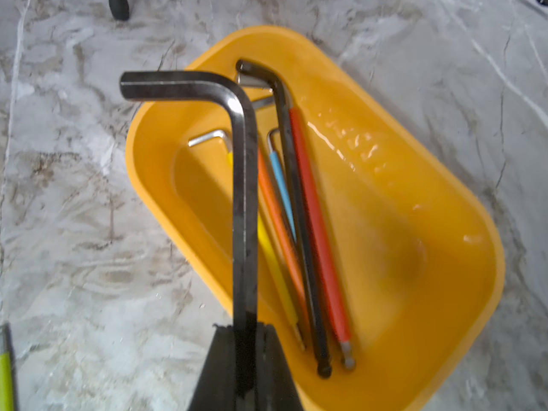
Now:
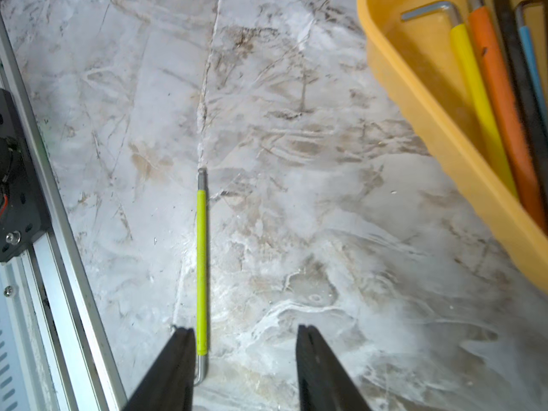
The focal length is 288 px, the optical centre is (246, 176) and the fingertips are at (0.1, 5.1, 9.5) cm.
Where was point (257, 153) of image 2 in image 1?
[68, 292]
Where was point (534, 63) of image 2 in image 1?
[282, 182]
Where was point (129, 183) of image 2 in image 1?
out of view
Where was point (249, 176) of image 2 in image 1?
[61, 321]
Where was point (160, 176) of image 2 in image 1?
out of view
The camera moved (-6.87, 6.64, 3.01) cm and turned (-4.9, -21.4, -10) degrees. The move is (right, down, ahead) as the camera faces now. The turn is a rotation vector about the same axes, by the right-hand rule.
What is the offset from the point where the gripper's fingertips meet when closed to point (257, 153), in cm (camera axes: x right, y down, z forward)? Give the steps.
In image 1: (68, 292)
Lens distortion: small, but non-square pixels can throw off triangulation
Estimated depth ≈ 24.8 cm
Right of the camera = (x − centre x) × depth ÷ focal length = (257 − 246) × 24.8 ÷ 288 = 0.9 cm
Down from the camera = (y − centre y) × depth ÷ focal length = (153 − 176) × 24.8 ÷ 288 = -2.0 cm
From the fingertips = (right, down, depth) − fingertips = (0.9, -2.0, 24.8) − (0.1, 5.1, 9.5) = (0.8, -7.1, 15.3) cm
Would the fingertips close on that exact spot? no
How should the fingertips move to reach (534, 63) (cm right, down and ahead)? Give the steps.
In image 1: (282, 182)
Lens distortion: small
Corrected for the turn = (282, 182) rotated by (4.9, 21.4, 10) degrees = (402, 174)
Parallax in x = 402 − 534 = -132 px
Pixels from centre = 402 − 246 = 156 px
Depth = (focal length × move right − pixels from centre × move ahead) ÷ parallax = (288 × (-6.87) − 156 × 3.01) ÷ (-132) = (-1978.56 − 469.56) ÷ (-132) = -2448.12 ÷ (-132) = 18.5 cm
Right of the camera ≈ 18.5 cm
Down from the camera ≈ -6.9 cm
From the fingertips = (right, down, depth) − fingertips = (18.5, -6.9, 18.5) − (0.1, 5.1, 9.5) = (18.4, -12.0, 9.0) cm
Would the fingertips close on that exact spot? no
